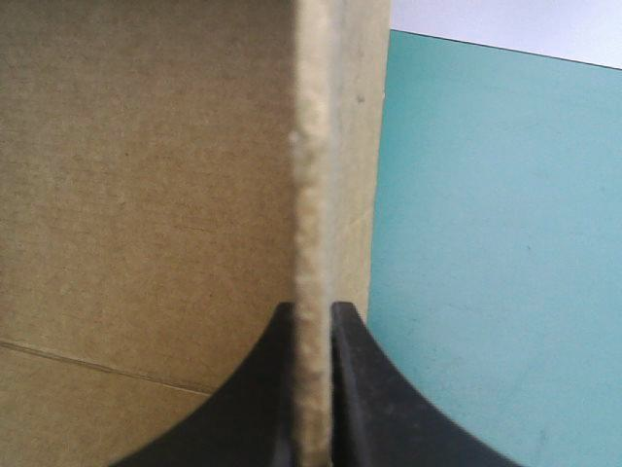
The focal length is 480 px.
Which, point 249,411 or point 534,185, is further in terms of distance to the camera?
point 534,185

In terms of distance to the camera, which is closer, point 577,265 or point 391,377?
point 391,377

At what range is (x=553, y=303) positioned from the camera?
0.39 meters

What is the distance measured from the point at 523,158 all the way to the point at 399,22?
8.23 inches

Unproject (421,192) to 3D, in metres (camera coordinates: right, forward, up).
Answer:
(0.106, 0.458, 0.018)

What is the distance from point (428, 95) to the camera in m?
0.50

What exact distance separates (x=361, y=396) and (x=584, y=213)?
41.2 cm

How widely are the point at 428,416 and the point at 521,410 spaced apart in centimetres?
34.2

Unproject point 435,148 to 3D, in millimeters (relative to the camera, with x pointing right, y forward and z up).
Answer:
(124, 475, 62)

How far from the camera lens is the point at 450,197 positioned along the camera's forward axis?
1.475 ft

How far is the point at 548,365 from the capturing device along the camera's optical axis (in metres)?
0.37

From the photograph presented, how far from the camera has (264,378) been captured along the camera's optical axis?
0.08 metres

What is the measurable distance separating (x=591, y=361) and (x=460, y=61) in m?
0.32

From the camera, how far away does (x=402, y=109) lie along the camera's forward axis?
502 millimetres

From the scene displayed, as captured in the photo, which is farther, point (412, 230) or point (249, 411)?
point (412, 230)

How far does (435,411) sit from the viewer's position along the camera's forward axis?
0.247ft

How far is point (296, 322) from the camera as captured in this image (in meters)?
0.10
